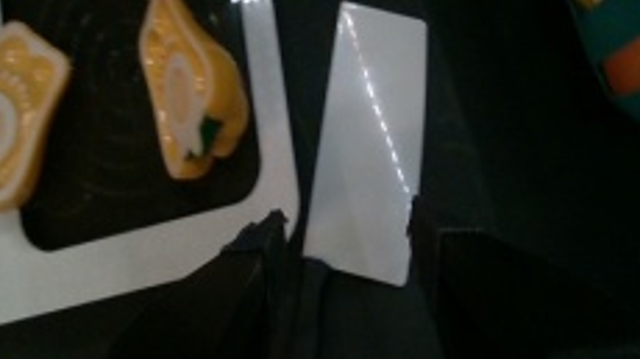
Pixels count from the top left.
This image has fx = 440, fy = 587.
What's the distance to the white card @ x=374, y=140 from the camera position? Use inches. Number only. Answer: 8.2
